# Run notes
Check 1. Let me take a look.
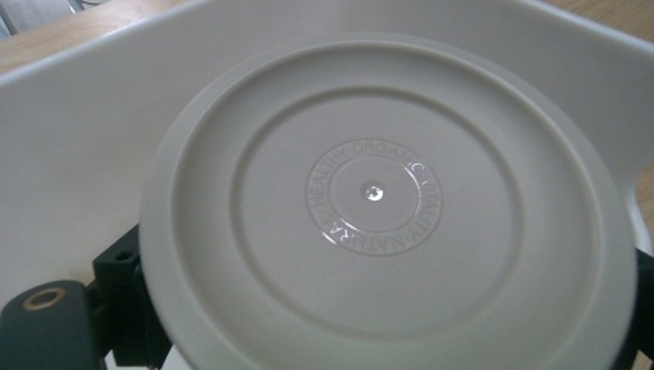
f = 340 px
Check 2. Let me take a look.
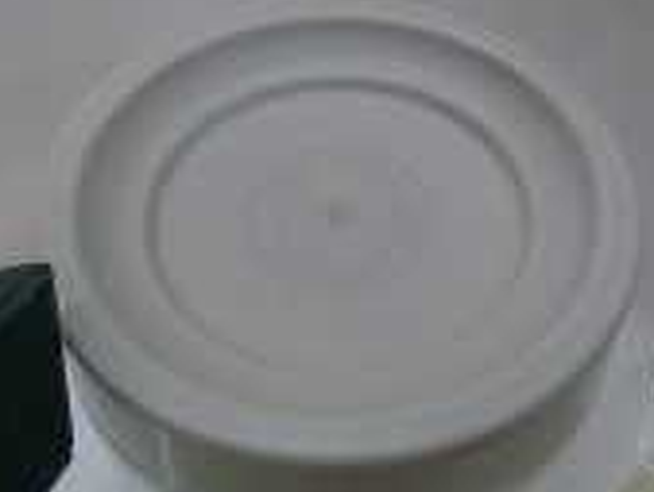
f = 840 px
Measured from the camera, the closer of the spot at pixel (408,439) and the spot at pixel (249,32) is the spot at pixel (408,439).
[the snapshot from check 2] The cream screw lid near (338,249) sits 4.3 inches from the camera.
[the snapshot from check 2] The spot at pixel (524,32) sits 7.0 inches from the camera.
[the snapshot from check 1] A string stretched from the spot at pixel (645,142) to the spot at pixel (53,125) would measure 6.7 inches.
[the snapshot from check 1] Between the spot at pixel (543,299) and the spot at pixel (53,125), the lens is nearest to the spot at pixel (543,299).
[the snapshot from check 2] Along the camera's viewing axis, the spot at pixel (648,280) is 7.3 inches out.
